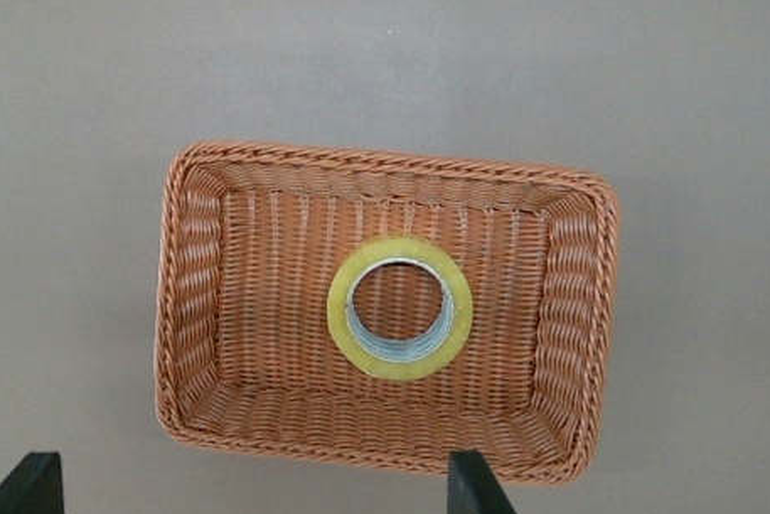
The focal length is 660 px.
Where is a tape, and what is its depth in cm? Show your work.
Position in the image: (337, 314)
Edges: (347, 257), (451, 361)
Span in the image = √((451 − 347)² + (361 − 257)²) = 147 px
True span ≈ 11.2 cm
Depth = focal length × true span / span in the image = 660 × 11.2 / 147 = 50.3 cm
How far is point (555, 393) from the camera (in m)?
0.525
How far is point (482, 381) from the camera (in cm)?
55.0
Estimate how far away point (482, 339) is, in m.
0.548
